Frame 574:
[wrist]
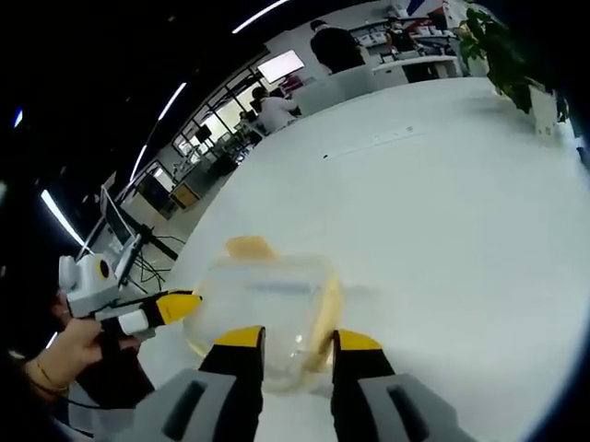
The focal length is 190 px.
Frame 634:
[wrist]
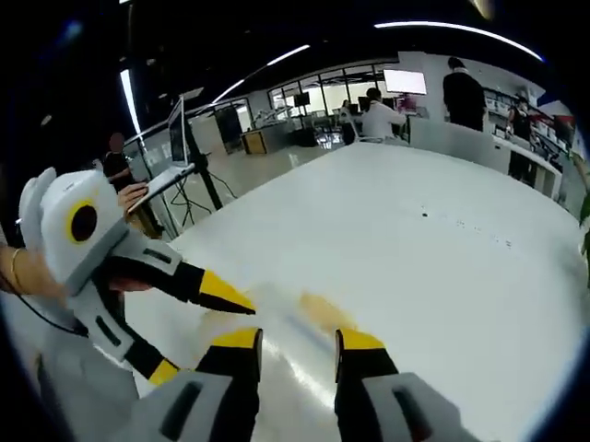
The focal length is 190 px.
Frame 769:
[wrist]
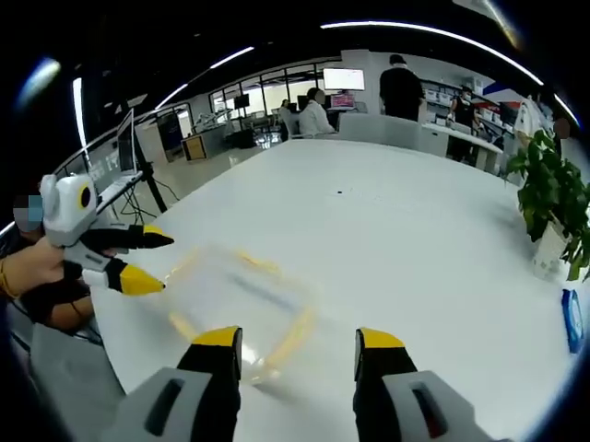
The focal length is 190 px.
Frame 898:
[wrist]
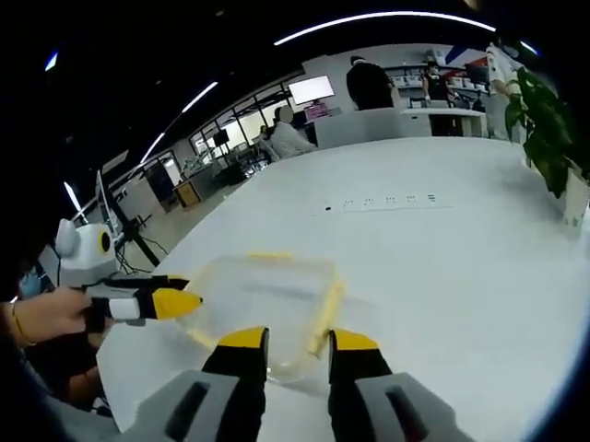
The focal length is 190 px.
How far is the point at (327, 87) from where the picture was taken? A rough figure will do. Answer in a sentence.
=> It's 2.08 meters away.
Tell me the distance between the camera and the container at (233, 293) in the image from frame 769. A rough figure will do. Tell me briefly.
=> About 0.26 meters.
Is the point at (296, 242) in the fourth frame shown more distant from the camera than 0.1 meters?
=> yes
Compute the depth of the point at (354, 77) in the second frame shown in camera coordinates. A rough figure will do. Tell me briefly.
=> Approximately 3.46 meters.
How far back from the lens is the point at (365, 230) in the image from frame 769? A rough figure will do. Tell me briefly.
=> Close to 0.33 meters.
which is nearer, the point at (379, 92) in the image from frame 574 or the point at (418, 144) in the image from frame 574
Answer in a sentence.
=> That would be the point at (418, 144) in the image from frame 574.
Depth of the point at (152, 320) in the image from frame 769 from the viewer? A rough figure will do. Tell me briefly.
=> 0.23 meters or so.
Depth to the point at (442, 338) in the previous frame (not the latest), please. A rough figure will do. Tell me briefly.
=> Approximately 0.16 meters.
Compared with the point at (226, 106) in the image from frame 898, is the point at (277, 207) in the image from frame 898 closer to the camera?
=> yes
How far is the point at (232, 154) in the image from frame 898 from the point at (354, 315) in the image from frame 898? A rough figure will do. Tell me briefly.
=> approx 4.92 meters
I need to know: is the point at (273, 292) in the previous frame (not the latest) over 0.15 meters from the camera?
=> yes
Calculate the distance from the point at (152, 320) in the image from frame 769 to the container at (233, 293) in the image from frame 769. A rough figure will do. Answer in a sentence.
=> It comes to 0.15 meters.
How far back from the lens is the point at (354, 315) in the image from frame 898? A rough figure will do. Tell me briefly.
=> Maybe 0.19 meters.
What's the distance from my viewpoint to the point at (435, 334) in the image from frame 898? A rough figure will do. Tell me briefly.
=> 0.13 meters.
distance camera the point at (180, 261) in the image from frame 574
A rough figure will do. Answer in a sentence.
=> The depth is 0.53 meters.
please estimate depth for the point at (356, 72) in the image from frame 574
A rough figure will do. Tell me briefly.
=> Somewhere near 0.65 meters.
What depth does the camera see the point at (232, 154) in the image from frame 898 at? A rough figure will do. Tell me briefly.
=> Estimated at 4.33 meters.
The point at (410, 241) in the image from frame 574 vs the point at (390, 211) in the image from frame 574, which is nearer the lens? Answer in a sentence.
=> The point at (410, 241) in the image from frame 574 is the nearer one.
